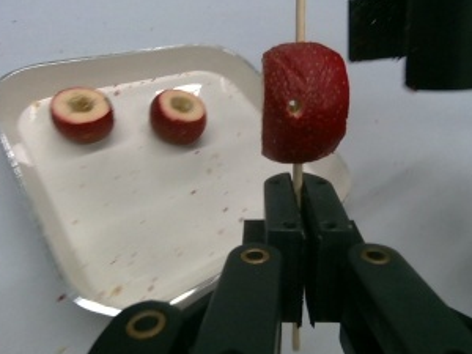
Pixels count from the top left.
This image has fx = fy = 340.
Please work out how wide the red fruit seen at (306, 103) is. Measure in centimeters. 2.0 cm
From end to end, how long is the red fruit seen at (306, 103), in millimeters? 29 mm
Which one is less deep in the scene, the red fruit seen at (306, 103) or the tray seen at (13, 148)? The red fruit
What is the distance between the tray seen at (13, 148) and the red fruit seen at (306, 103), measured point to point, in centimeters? 14.7 cm
